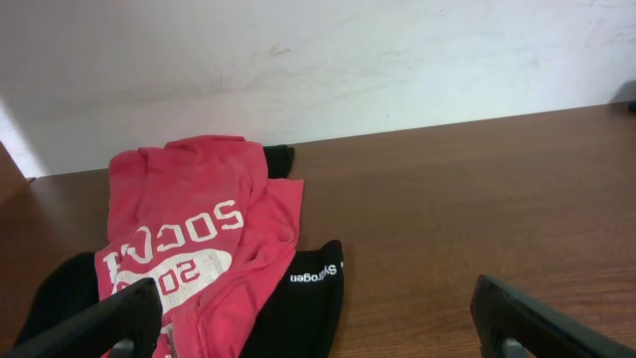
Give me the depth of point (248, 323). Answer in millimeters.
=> Roughly 266 millimeters.
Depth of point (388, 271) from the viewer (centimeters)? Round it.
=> Roughly 32 centimeters.
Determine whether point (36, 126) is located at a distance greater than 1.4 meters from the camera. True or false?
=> False.
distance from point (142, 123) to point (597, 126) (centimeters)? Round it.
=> Roughly 80 centimeters.
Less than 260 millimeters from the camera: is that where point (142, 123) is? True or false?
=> False.
